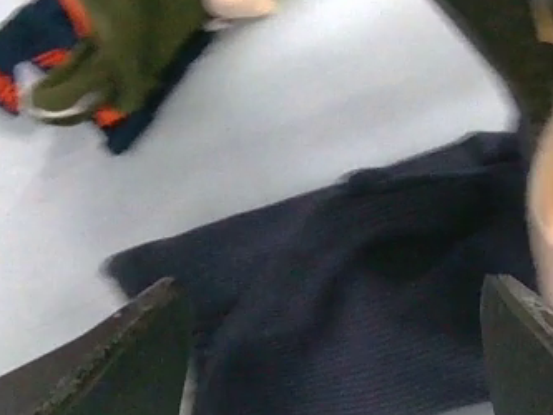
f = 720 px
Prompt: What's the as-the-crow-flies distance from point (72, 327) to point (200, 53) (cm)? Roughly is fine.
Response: 16 centimetres

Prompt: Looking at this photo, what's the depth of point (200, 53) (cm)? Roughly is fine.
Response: 41 centimetres

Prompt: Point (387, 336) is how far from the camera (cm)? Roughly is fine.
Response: 22 centimetres

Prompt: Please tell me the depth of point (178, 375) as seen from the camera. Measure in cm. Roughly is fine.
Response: 14 centimetres

